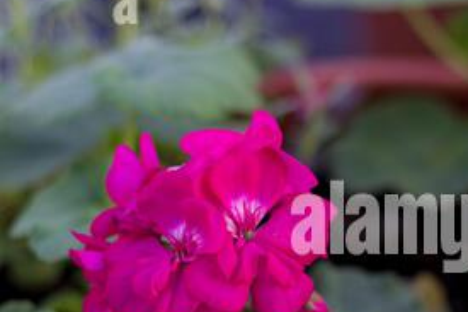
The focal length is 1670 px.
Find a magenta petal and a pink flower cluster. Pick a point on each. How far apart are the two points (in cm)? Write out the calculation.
Magenta petal: pixel (247, 179), depth ≈ 56.8 cm
Pink flower cluster: pixel (203, 234), depth ≈ 55.7 cm
Gap in the image plane ≈ 2.3 cm
Depth gap = 56.8 − 55.7 = 1.1 cm
Straight-line distance = √(gap in the image plane² + depth gap²) = √(2.3² + 1.1²) = 2.5 cm
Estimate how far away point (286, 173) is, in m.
0.576
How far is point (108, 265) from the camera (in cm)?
57.0
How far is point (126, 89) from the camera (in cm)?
76.4
